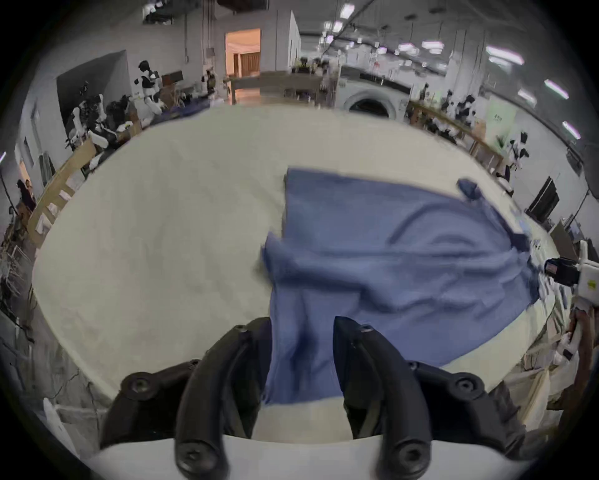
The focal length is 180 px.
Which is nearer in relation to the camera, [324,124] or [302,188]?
[302,188]

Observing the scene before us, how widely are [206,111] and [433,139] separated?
1205 mm

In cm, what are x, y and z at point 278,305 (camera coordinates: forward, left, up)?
(16.5, 2.1, -6.3)

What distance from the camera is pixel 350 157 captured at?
0.365 metres

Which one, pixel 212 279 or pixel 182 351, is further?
pixel 212 279

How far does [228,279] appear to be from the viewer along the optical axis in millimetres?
173

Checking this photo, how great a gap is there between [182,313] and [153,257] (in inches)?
3.57

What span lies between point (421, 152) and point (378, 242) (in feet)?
1.791

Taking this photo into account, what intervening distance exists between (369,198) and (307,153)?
17.6cm

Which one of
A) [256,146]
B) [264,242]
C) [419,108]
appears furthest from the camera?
[419,108]

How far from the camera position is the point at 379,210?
0.820ft

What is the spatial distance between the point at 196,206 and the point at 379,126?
0.783 m

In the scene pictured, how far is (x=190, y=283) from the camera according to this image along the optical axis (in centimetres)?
16.4

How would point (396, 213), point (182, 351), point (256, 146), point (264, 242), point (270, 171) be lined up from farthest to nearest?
point (256, 146) → point (270, 171) → point (396, 213) → point (264, 242) → point (182, 351)

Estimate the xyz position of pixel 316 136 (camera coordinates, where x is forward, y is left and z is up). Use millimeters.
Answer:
(430, -46, 283)

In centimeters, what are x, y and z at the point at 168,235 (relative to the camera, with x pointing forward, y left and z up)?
(19.7, 17.5, 0.7)

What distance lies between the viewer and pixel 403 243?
0.220m

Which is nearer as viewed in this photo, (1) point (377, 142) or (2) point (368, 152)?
(2) point (368, 152)

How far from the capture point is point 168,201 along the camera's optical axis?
0.772 feet

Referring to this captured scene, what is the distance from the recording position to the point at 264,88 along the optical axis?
1052 mm

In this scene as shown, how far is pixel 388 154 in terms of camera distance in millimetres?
415

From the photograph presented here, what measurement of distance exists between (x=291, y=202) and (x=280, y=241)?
2.70 inches

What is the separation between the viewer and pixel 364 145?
1.417 feet
